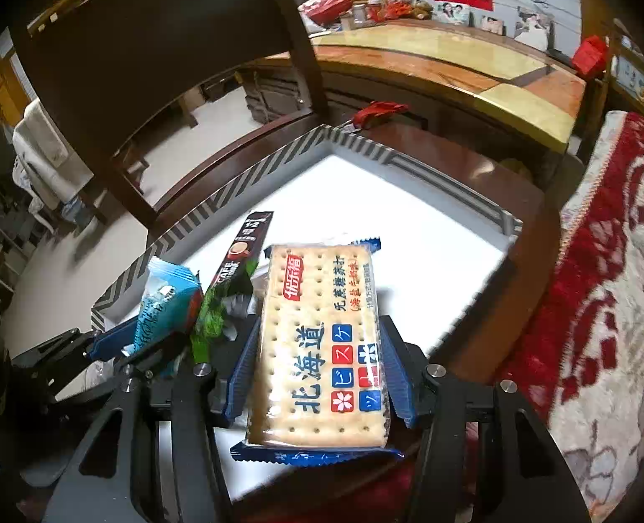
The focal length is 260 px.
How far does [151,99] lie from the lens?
21.7 cm

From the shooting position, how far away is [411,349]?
0.091 m

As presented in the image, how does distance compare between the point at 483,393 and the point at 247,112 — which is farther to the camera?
the point at 247,112

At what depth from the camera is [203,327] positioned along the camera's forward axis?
13.7cm

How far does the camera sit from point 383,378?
0.097m

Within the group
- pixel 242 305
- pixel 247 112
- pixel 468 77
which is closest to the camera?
pixel 242 305

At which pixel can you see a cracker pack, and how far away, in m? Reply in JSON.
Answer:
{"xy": [321, 343], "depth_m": 0.107}

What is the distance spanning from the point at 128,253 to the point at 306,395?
1.227m

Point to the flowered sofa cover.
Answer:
[606, 280]

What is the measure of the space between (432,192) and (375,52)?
1.839 feet

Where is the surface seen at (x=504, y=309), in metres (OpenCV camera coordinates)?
(0.128, 0.033, 0.146)

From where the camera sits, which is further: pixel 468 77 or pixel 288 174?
pixel 468 77

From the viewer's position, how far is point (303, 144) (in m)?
0.254

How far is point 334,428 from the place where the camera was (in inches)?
3.35

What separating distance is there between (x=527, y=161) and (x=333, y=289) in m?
0.404

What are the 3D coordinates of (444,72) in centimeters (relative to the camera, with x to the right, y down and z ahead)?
(23.4, -35.6, 35.0)

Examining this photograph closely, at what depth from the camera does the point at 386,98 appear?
463 millimetres

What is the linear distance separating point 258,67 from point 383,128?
3.024ft

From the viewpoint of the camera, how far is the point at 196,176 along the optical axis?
329mm
